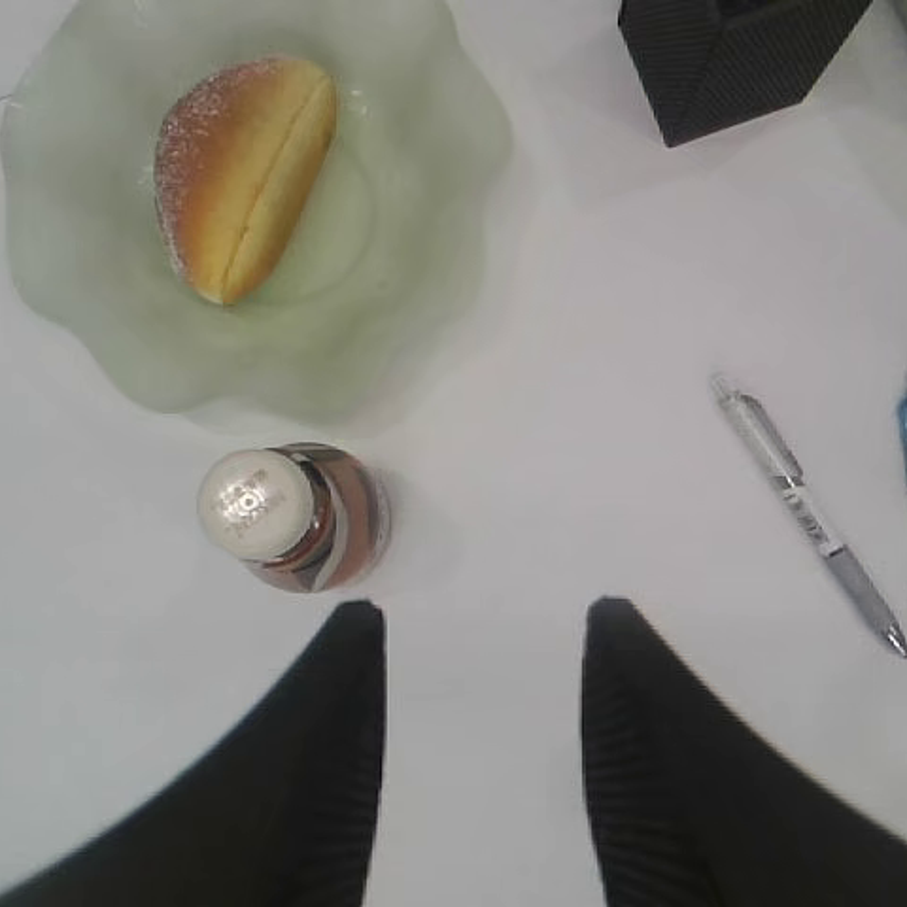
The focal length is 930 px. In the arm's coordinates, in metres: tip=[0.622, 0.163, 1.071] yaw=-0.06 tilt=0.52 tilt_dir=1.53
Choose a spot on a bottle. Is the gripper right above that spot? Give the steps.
Bottle: at (299, 511)
Spot straight below the gripper: (480, 592)
Offset right in the picture ≈ -0.053 m
Offset up in the picture ≈ 0.028 m
Picture right, in the arm's axes = (cos(yaw), sin(yaw)) = (cos(-0.06), sin(-0.06)) = (0.998, -0.060)
Picture up, in the arm's axes = (-sin(yaw), cos(yaw)) = (0.060, 0.998)
Move = offset right * picture right + offset up * picture up = -0.053 * (0.998, -0.060) + 0.028 * (0.060, 0.998) = (-0.051, 0.031) m
Target = tip + move = (0.622, 0.163) + (-0.051, 0.031) = (0.571, 0.194) m
Length of the move = sqrt((-0.051)^2 + 0.031^2) = 0.060 m
Lined up (within 0.02 m)? 0.060 >= 0.02, so no
